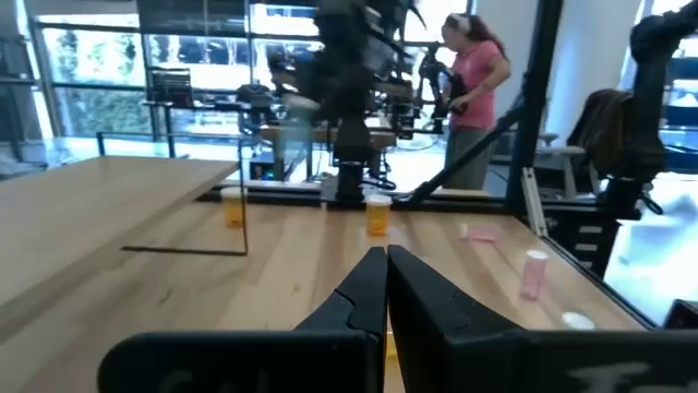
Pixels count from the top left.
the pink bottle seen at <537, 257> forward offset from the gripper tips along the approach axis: 30.0 cm.
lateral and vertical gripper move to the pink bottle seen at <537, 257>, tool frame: Right by 22.3 cm; down by 16.5 cm.
